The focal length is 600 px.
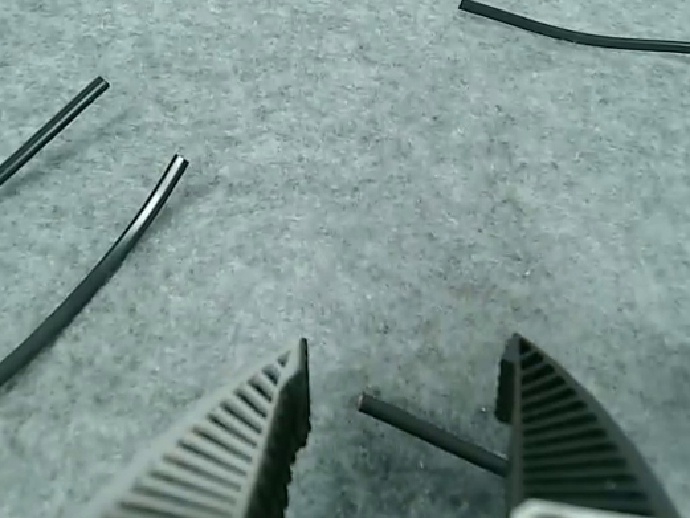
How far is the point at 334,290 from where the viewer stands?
162 millimetres

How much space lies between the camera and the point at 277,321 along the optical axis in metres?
0.156

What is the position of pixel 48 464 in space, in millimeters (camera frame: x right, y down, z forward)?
(-69, 48, 143)

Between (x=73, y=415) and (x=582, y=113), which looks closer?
(x=73, y=415)

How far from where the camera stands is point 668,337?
174 mm

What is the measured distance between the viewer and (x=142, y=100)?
185 mm

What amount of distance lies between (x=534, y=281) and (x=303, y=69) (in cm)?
10.2

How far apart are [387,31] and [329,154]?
0.213 ft

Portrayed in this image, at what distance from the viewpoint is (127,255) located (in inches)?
6.34

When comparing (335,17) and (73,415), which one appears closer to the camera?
(73,415)

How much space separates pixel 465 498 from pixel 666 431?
0.206 feet

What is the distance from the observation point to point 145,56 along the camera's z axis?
19.1 cm

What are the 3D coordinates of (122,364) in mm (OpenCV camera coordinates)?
(-55, 26, 152)

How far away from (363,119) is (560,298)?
3.16 inches

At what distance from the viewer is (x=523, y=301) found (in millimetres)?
171

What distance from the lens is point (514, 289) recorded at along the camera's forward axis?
0.172 m
